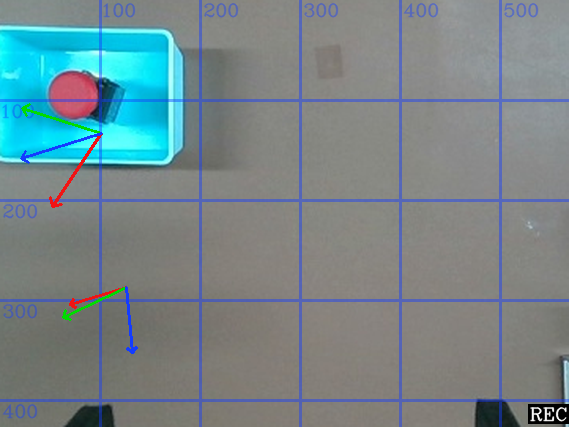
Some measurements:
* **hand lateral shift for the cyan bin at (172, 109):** Left: 4.9 inches
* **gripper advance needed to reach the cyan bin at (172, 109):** 13.4 inches
